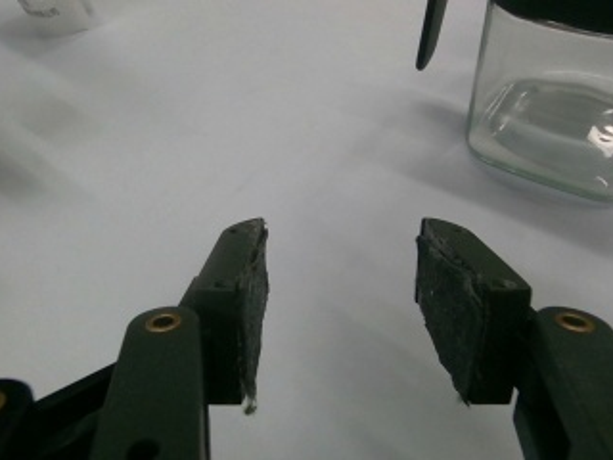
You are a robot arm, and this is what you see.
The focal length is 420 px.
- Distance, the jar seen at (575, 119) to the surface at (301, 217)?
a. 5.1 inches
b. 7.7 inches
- a. 5.1 inches
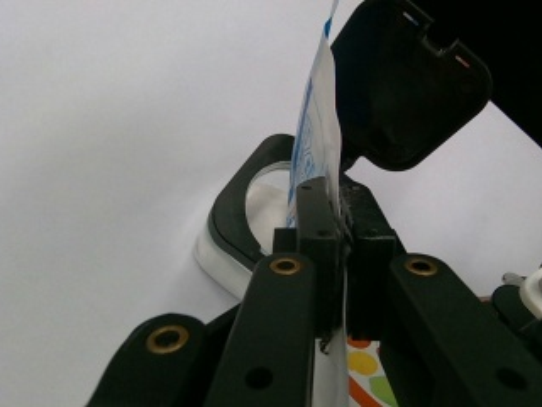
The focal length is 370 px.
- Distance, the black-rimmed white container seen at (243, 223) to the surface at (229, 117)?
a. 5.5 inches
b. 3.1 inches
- a. 5.5 inches
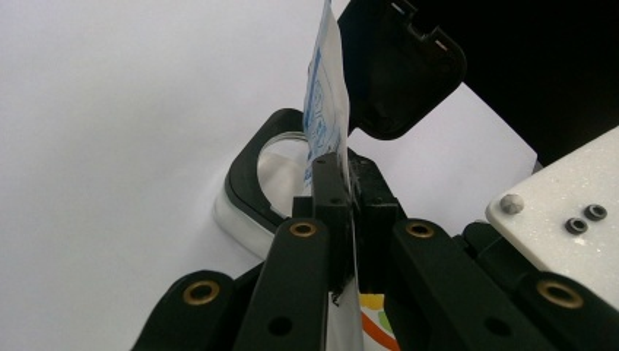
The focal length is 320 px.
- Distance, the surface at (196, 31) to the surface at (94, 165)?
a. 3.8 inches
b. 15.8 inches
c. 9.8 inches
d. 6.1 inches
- d. 6.1 inches
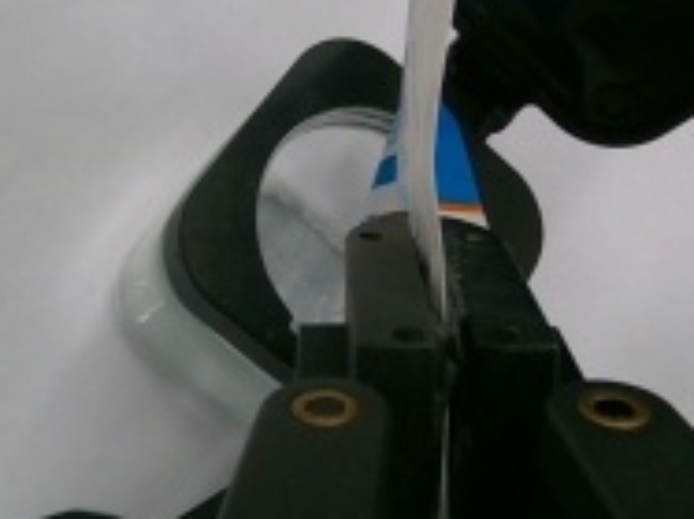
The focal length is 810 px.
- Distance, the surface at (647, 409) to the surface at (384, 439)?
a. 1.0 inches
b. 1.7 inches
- a. 1.0 inches
